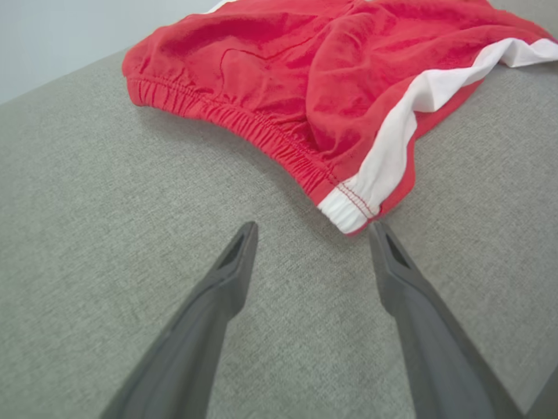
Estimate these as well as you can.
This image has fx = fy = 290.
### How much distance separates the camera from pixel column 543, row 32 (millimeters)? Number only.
205

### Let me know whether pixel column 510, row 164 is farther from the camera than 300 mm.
Nope

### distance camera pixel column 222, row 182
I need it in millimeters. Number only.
161

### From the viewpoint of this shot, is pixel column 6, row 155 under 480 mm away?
Yep

